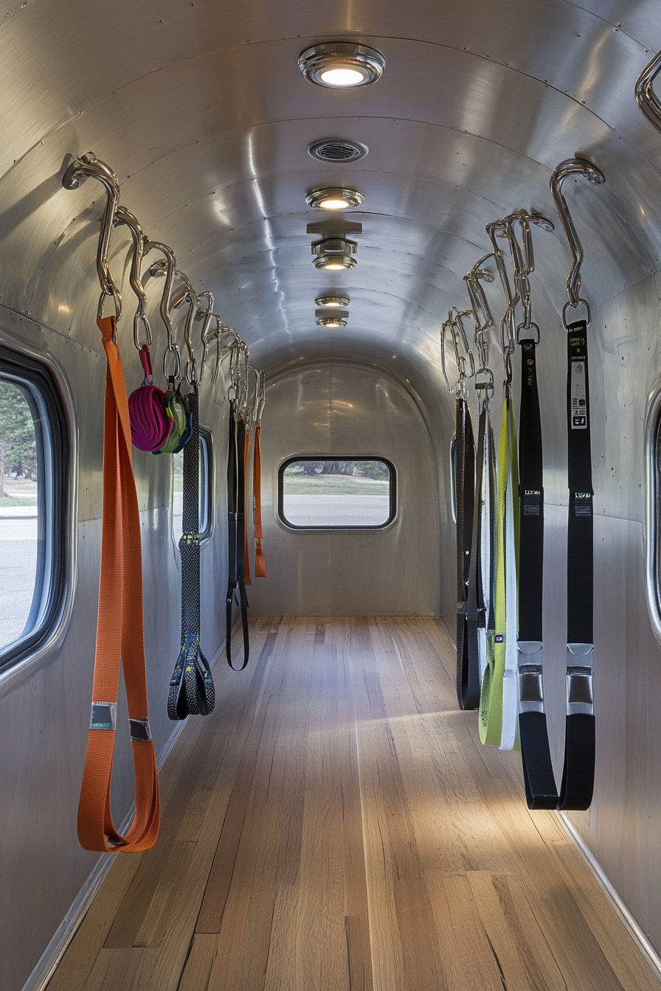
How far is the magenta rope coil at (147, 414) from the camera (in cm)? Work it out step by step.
Opposite edges: (146, 384), (153, 451)
True size ≈ 24.2 cm
Apparent size = √((153 - 146)² + (451 - 384)²) = 67 px
Focal length ≈ 840 px
Depth = focal length × true size / apparent size = 840 × 24.2 / 67 = 303.4 cm
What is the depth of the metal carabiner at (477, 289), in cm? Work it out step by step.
Opposite edges: (478, 260), (484, 332)
True size ≈ 28.5 cm
Apparent size = √((484 - 478)² + (332 - 260)²) = 72 px
Depth = focal length × true size / apparent size = 840 × 28.5 / 72 = 332.5 cm
